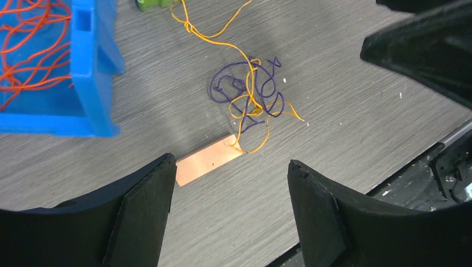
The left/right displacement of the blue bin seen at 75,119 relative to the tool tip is 11.6cm to the left.
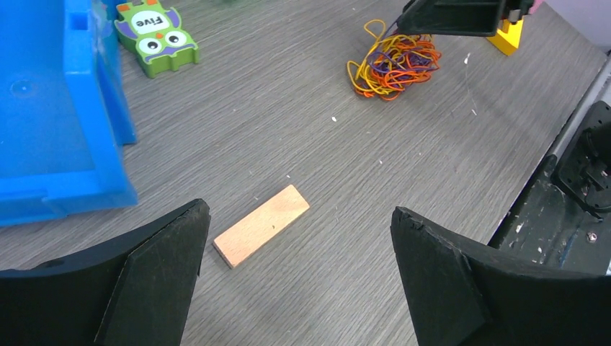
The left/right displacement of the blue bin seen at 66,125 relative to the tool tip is 17.8cm to the left.
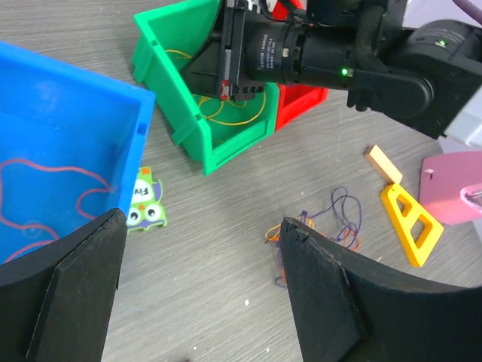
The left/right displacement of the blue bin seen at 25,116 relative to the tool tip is 18.4cm to the left.
